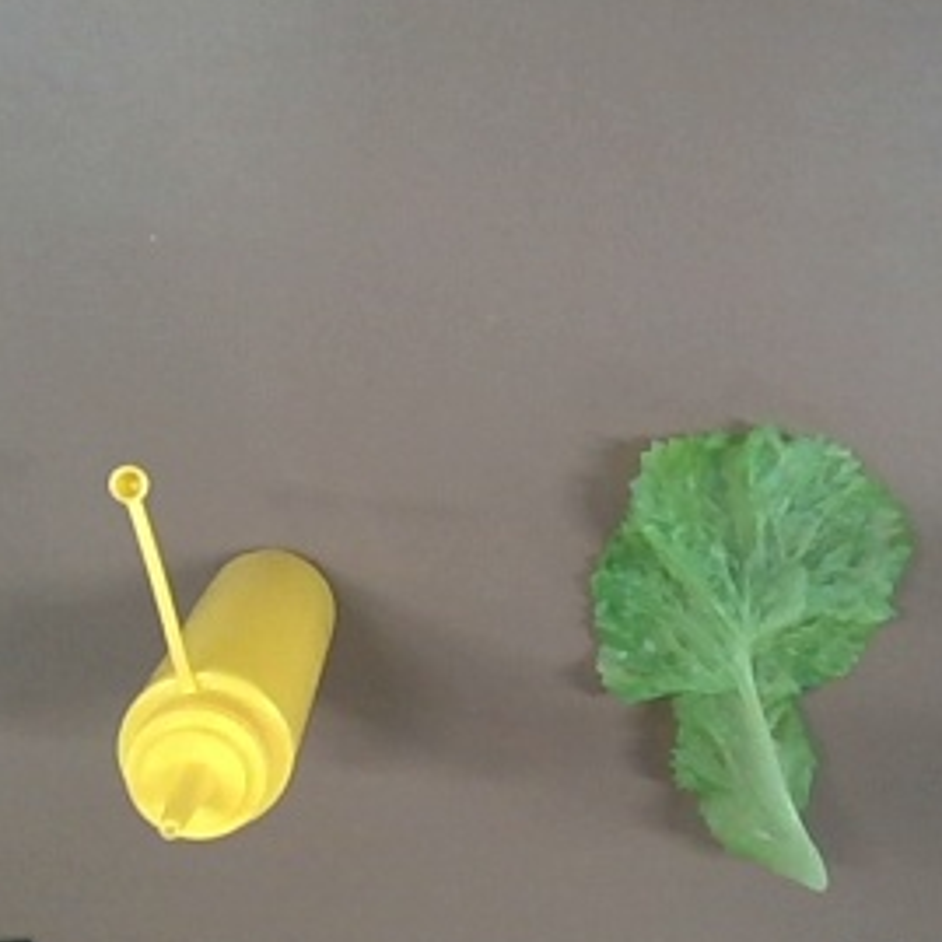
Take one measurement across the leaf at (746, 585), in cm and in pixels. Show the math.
Real span ≈ 13.9 cm
Opposite edges: (692, 794), (786, 435)
Span in the image = √((786 - 692)² + (794 - 435)²) = 371 px
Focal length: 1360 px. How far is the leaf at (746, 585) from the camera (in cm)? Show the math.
Depth = focal length · real span / span in the image = 1360 · 13.9 / 371 = 51.0 cm
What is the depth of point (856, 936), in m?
0.55
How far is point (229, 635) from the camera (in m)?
0.40
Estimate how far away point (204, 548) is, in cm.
50.1
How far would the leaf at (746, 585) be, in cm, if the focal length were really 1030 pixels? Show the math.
Depth = focal length · real span / span in the image = 1030 · 13.9 / 371 = 38.6 cm
